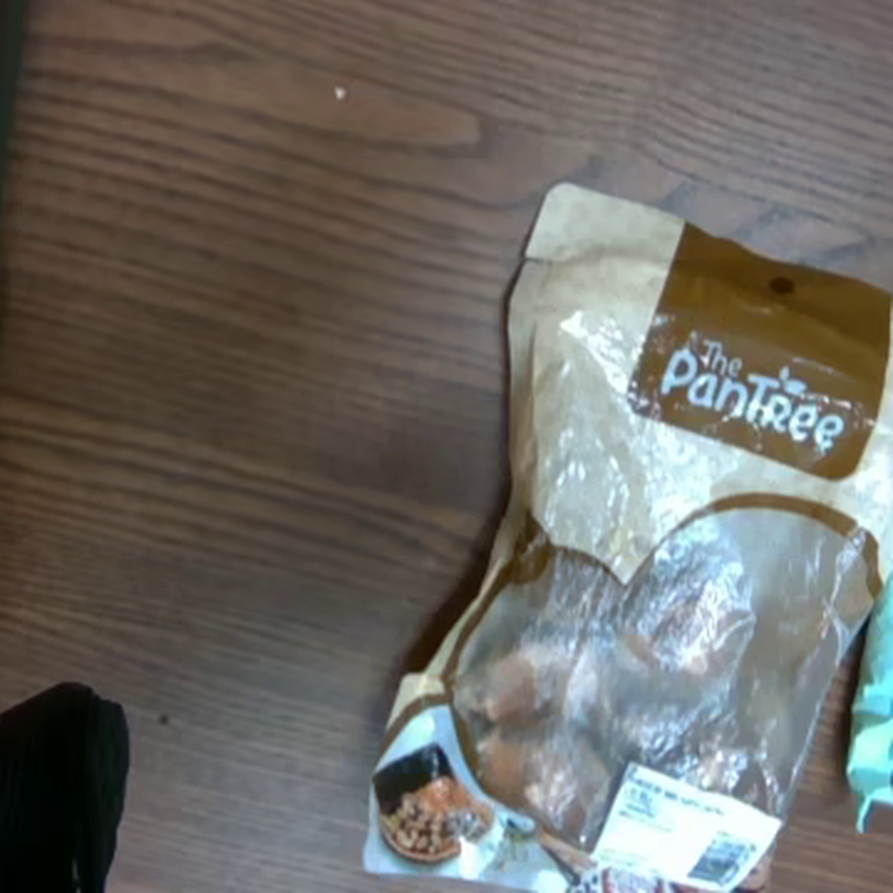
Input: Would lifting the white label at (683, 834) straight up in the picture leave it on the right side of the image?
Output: yes
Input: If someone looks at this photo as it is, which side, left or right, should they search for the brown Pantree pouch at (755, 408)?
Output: right
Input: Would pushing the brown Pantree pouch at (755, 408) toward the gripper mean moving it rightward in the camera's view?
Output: no
